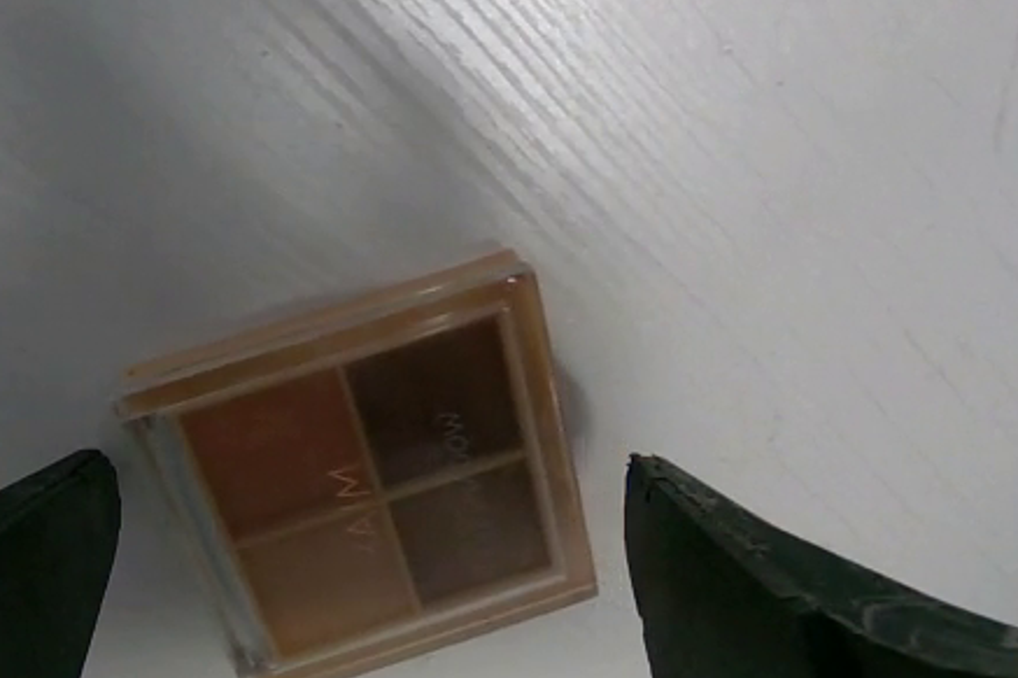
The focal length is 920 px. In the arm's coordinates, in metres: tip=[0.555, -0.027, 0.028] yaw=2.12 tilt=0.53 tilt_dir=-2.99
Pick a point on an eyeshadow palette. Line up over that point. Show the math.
Eyeshadow palette: at (362, 457)
Spot straight below the gripper: (362, 464)
Gap right in the image ~ 0.000 m
Gap up in the image ~ 0.001 m
Image right, in the arm's axes = (cos(yaw), sin(yaw)) = (cos(2.12), sin(2.12)) = (-0.522, 0.853)
Image up, in the arm's axes = (-sin(yaw), cos(yaw)) = (-0.853, -0.522)
Move = gap right * image right + gap up * image up = 0.000 * (-0.522, 0.853) + 0.001 * (-0.853, -0.522) = (-0.001, -0.001) m
Target = tip + move = (0.555, -0.027) + (-0.001, -0.001) = (0.554, -0.028) m
Length of the move = sqrt((-0.001)**2 + (-0.001)**2) = 0.001 m
Lined up to begin with (within 0.02 m)? 0.001 < 0.02, so yes
